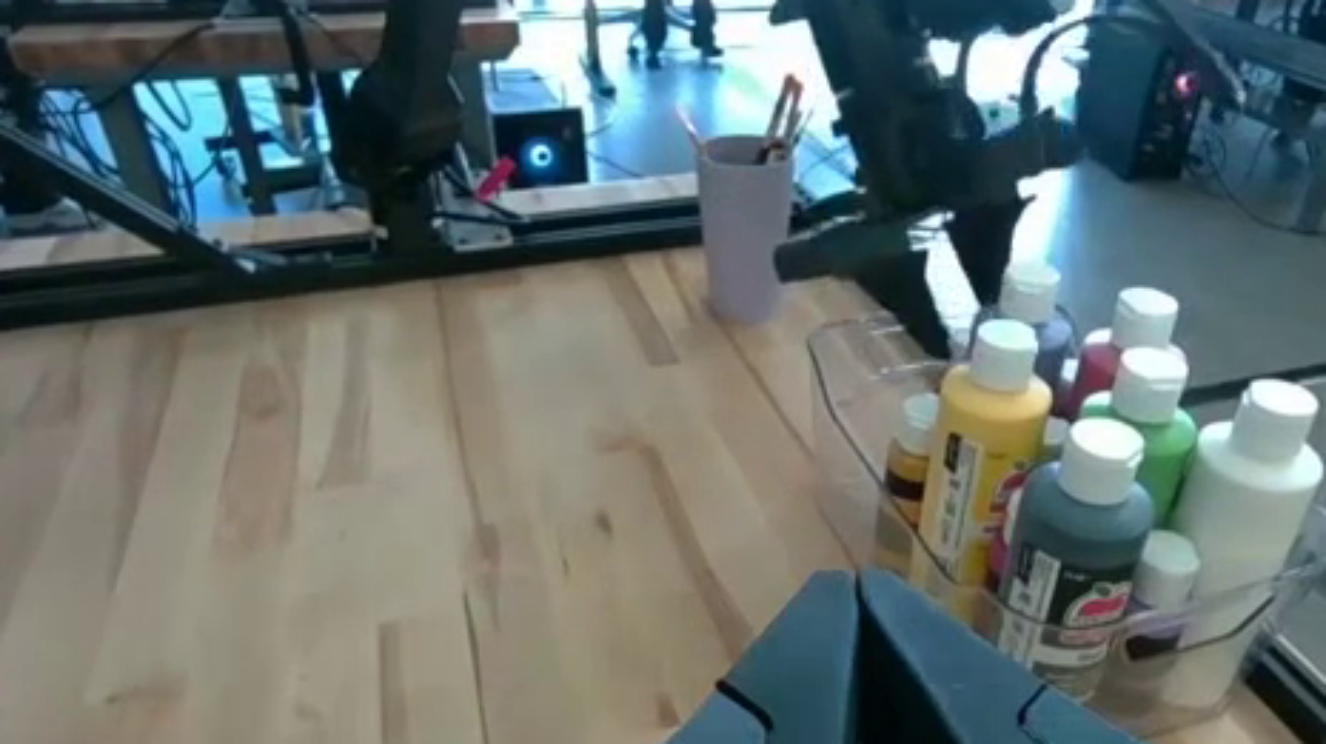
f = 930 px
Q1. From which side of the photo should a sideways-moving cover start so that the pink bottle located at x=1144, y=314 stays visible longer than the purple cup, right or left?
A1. left

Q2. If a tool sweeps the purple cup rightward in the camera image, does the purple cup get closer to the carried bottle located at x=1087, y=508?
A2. yes

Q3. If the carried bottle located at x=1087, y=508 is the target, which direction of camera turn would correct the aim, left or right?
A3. right

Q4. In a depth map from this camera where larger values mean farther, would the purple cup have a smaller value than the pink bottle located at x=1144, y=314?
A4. no

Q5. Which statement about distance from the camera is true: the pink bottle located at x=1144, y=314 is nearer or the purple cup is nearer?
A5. the pink bottle is nearer

